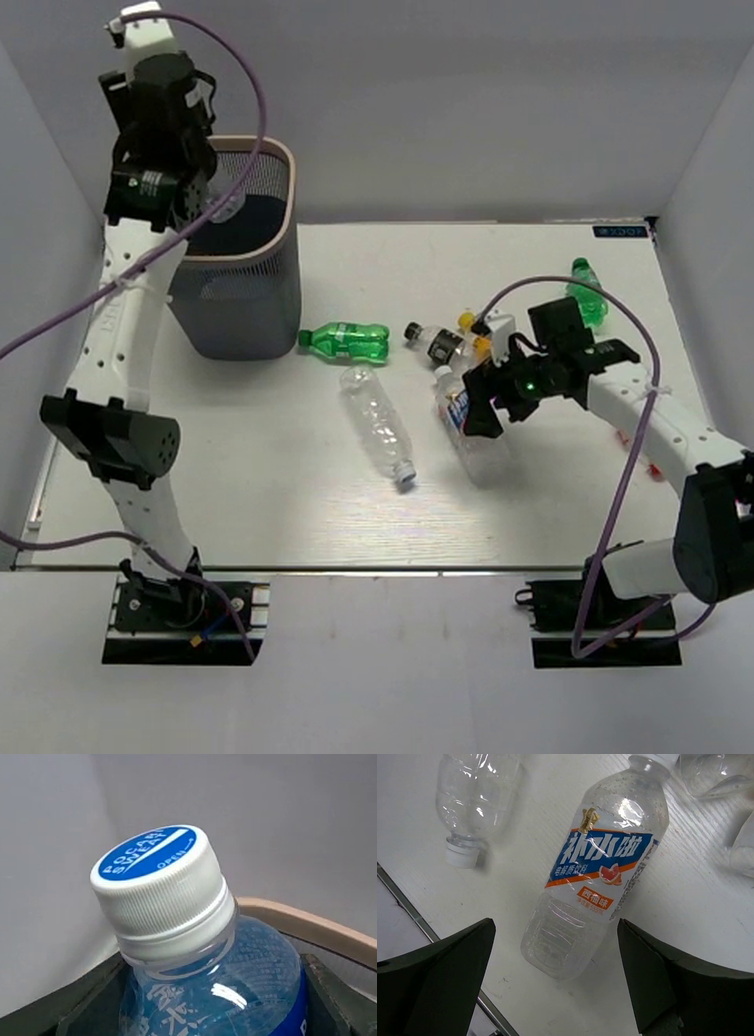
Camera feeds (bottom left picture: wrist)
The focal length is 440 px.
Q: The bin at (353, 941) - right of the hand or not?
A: Yes.
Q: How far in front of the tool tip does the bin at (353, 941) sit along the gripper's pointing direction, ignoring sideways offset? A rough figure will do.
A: 0.11 metres.
